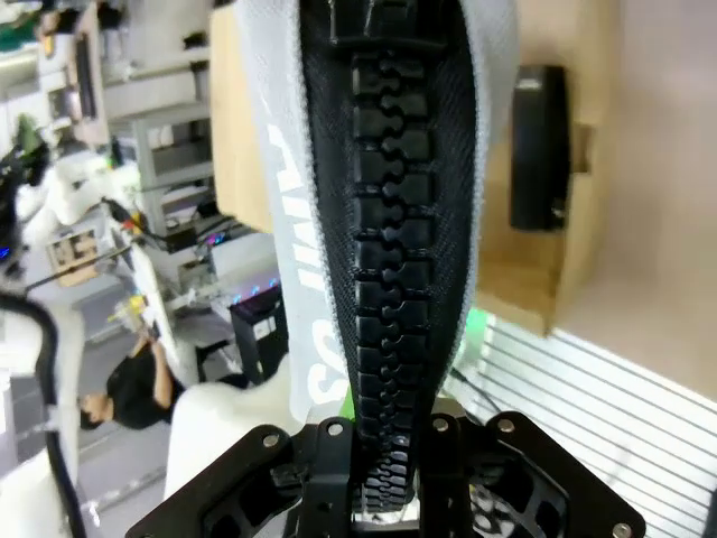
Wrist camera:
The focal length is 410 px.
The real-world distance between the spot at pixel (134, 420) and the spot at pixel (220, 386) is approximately 7.3 feet.
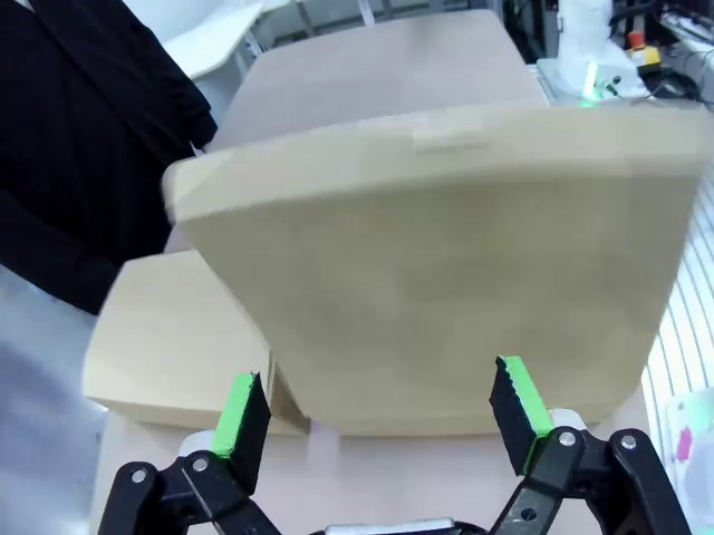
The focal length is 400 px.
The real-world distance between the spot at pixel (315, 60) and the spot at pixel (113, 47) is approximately 1.4 feet.
